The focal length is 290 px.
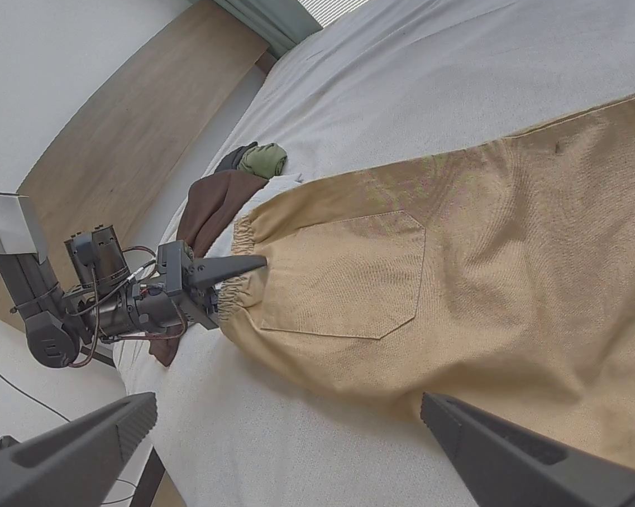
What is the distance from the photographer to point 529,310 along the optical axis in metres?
0.157

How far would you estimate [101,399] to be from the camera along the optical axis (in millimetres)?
764

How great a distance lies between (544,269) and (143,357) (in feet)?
2.202

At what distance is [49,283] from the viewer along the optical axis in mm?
230

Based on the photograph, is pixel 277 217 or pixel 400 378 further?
pixel 277 217

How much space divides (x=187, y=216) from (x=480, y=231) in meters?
0.559

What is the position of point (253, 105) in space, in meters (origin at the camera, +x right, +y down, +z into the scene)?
(-0.227, -0.548, 0.983)

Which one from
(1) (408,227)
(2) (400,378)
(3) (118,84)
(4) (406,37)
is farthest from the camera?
(3) (118,84)

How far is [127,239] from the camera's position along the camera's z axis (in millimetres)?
796

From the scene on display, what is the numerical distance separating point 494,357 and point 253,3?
4.724 feet

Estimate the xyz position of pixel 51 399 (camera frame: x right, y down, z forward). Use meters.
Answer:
(-0.857, 0.488, 0.648)

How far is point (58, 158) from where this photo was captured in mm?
660

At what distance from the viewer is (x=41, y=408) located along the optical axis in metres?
0.628

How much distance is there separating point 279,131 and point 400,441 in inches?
24.95

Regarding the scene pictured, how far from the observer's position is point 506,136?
22.1 cm

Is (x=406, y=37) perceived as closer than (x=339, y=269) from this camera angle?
No

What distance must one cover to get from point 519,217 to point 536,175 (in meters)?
0.041

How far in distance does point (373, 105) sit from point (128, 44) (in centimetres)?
107.9

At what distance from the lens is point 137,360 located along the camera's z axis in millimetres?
552

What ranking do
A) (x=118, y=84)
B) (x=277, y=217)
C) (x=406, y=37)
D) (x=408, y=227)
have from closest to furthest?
1. (x=408, y=227)
2. (x=277, y=217)
3. (x=406, y=37)
4. (x=118, y=84)

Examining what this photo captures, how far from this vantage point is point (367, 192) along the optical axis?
274 millimetres

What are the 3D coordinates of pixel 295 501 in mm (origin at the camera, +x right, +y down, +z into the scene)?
(-13, 198, 188)

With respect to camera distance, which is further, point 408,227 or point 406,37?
point 406,37
